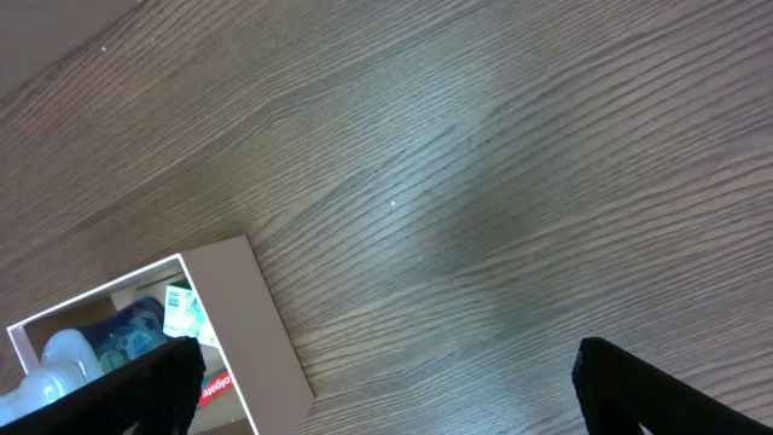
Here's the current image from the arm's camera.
Operator: Is the bottle at (87, 351) positioned to the left or right of the gripper in this frame? Tell me briefly.
Robot: Looks like left.
Operator: Tell me the distance from the viewpoint to the bottle at (87, 351). [centimeters] Answer in a sentence.
Robot: That's 33.0 cm.
